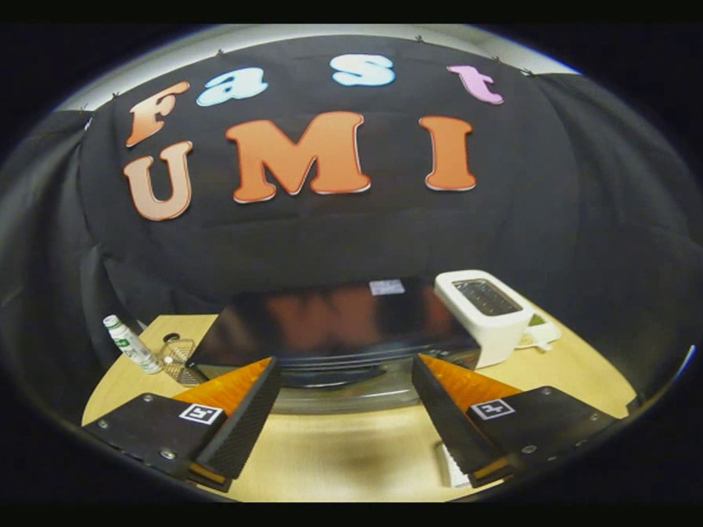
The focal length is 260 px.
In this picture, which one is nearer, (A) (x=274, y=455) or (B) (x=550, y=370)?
(A) (x=274, y=455)

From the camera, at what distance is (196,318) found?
30.41 inches

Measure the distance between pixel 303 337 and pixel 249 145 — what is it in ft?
2.044

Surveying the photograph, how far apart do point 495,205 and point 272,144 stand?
697 millimetres

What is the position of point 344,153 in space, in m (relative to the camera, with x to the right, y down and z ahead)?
(-0.018, -0.345, 0.641)

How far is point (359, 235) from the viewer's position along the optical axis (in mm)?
723

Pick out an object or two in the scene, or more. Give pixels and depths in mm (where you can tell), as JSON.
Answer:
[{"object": "wooden table", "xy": [338, 451], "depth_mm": 292}, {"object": "bottle", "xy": [131, 345]}, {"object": "white toaster", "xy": [491, 314], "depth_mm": 408}, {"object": "toaster oven", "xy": [338, 326], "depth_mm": 356}]

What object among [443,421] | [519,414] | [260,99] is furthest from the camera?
[260,99]

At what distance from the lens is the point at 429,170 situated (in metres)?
0.665

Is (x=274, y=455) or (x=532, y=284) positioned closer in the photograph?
(x=274, y=455)

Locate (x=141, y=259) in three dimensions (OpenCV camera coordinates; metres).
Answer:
(-0.786, -0.026, 0.728)

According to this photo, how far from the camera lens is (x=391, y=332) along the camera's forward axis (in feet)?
1.081

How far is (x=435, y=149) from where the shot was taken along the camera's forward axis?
64.5cm

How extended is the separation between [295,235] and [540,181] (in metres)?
0.859

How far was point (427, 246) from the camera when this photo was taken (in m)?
0.739

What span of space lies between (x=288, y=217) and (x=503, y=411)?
70.7cm

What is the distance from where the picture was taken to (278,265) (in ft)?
2.444

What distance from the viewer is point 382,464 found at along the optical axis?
10.27 inches
